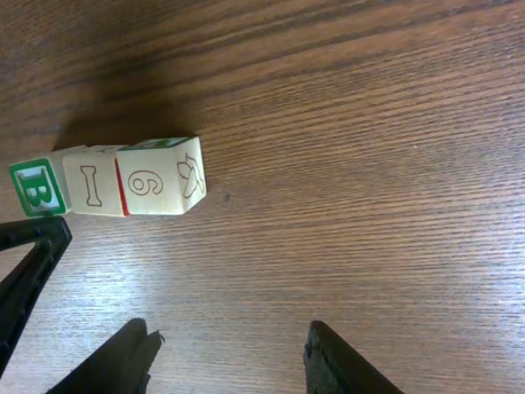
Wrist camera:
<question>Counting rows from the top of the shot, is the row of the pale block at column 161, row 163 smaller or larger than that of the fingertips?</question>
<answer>smaller</answer>
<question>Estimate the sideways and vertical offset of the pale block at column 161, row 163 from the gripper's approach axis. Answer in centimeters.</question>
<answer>left by 2.8 cm, then up by 2.0 cm</answer>
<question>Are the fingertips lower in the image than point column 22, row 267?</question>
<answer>yes</answer>
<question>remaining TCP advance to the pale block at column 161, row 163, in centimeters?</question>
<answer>8.0 cm</answer>
